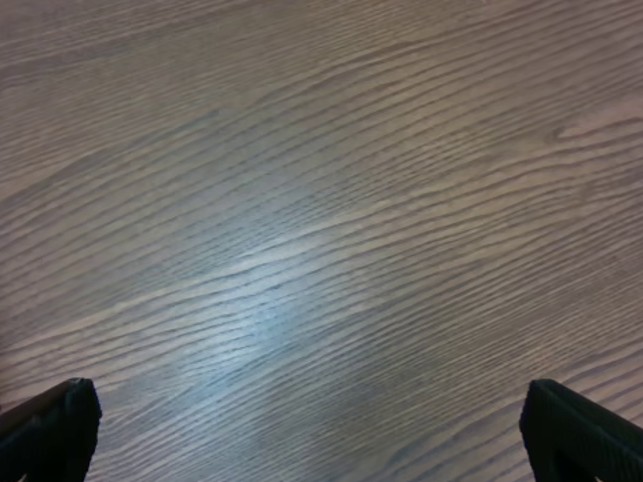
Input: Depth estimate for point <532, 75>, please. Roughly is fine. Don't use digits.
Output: thirty-eight centimetres
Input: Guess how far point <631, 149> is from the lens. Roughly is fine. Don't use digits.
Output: thirty-seven centimetres
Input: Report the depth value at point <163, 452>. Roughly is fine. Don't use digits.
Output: twenty-nine centimetres
